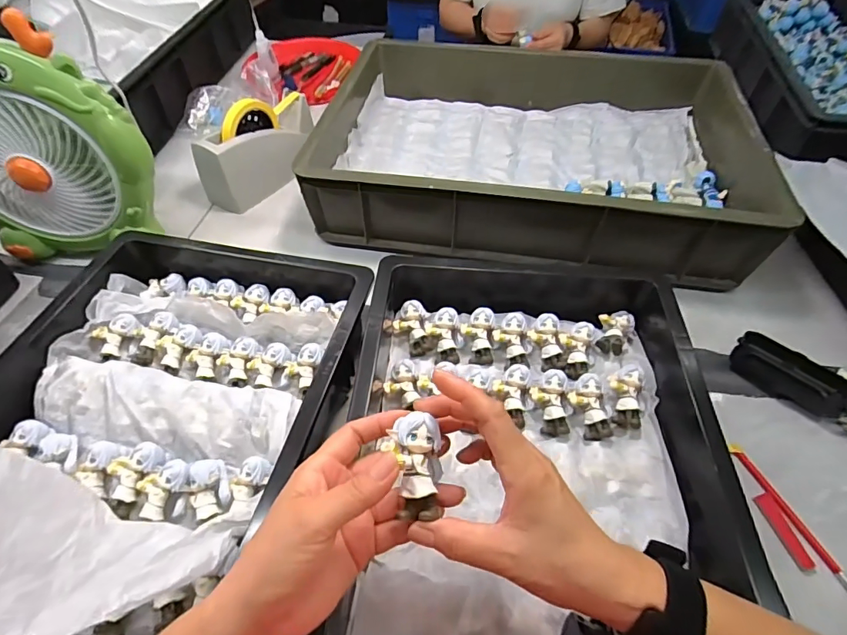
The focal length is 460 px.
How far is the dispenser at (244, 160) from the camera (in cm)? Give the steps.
Endpoints: (199, 179), (313, 123)
True size ≈ 19.3 cm
Size in pixels = √((313 - 199)² + (179 - 123)²) = 127 px
Depth = focal length × true size / size in pixels = 460 × 19.3 / 127 = 69.9 cm
